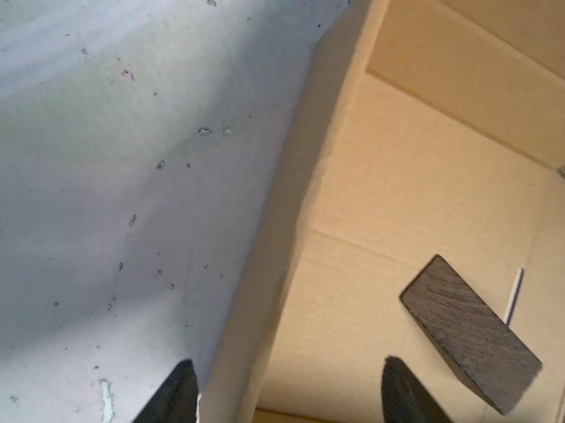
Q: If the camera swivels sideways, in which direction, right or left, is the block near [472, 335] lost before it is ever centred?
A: left
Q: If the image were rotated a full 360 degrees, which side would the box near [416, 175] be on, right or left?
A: right
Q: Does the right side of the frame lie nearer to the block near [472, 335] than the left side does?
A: yes
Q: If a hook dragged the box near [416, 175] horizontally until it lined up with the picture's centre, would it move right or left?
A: left
